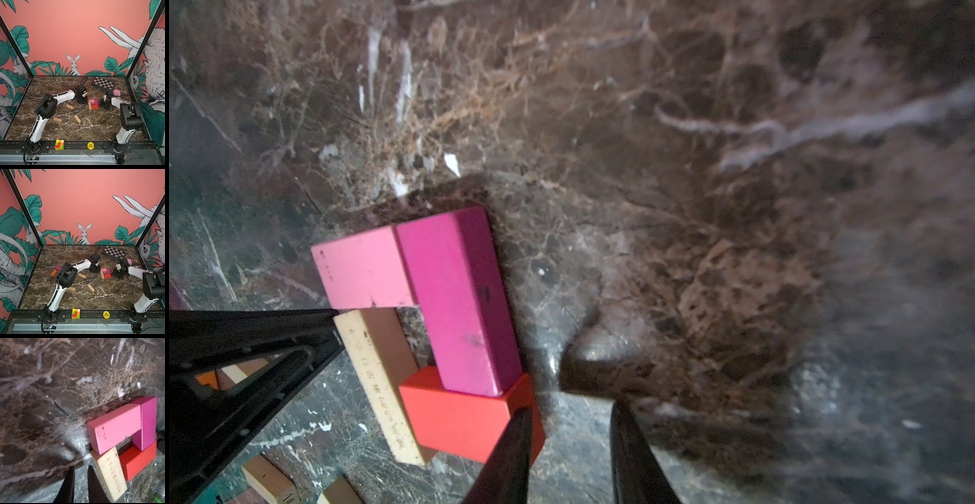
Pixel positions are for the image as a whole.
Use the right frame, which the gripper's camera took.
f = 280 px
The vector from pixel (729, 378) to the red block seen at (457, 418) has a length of 0.097m.
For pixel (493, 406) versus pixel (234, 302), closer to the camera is pixel (493, 406).
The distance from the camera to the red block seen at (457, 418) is 0.109m.
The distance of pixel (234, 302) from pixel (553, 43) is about 0.319m.
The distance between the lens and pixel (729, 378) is 0.077m.
